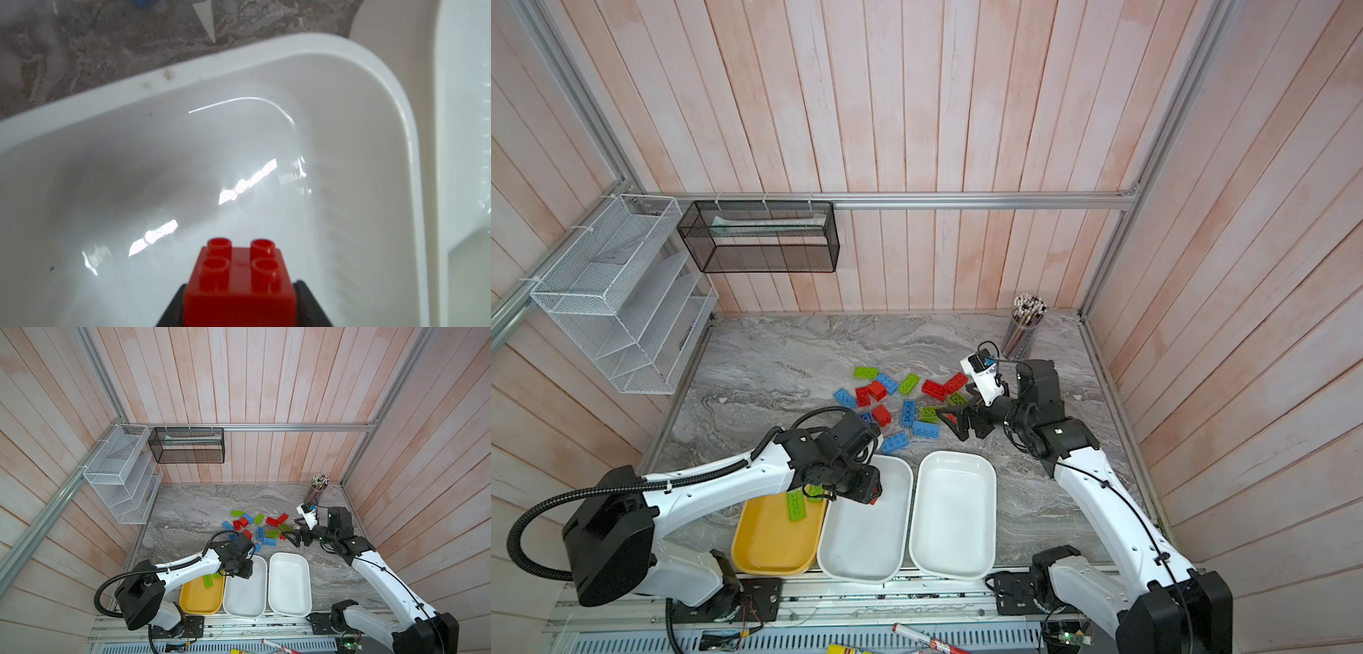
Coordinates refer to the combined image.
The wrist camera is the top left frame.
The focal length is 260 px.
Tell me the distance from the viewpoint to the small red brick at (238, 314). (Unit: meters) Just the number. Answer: 0.071
